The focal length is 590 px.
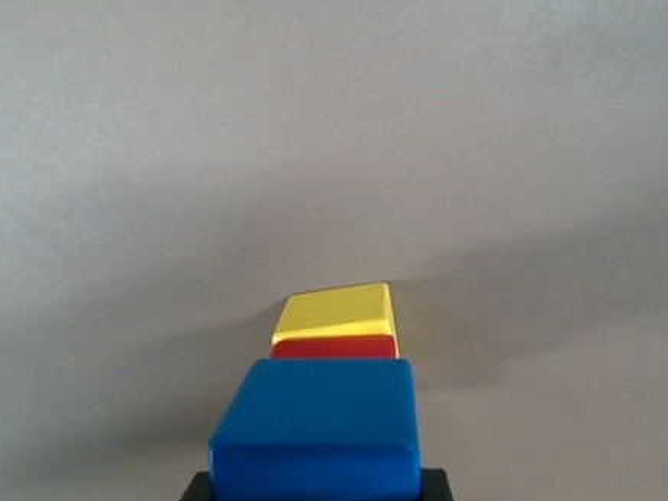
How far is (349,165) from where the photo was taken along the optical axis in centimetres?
26.8

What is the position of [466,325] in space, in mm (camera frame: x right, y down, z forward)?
(65, 37, 284)

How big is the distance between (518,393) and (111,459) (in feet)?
0.730

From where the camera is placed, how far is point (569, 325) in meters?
0.280

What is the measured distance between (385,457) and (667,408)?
0.729ft

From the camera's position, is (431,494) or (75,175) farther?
(75,175)

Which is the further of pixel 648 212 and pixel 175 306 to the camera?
pixel 175 306

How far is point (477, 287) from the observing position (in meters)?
0.279

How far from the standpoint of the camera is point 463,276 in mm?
278

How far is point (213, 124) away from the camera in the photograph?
0.268 meters

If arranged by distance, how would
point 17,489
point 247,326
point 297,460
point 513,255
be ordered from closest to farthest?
point 297,460 → point 513,255 → point 247,326 → point 17,489

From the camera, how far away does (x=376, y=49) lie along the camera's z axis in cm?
25.4

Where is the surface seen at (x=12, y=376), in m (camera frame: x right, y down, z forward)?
(-0.170, 0.067, 0.314)

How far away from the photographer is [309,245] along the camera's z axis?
0.280 metres

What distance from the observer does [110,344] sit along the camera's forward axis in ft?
0.997

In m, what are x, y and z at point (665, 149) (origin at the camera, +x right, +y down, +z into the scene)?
(0.146, -0.044, 0.255)

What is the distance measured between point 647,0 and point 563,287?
12.6 cm

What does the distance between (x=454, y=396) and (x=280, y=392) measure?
0.519 feet

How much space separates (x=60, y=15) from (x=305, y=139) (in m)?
0.116

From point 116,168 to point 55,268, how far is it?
62 millimetres

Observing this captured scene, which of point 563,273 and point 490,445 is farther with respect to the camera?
point 490,445

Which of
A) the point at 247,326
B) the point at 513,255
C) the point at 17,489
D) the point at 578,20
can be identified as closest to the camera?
the point at 578,20

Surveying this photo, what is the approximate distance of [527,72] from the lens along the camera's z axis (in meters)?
0.251
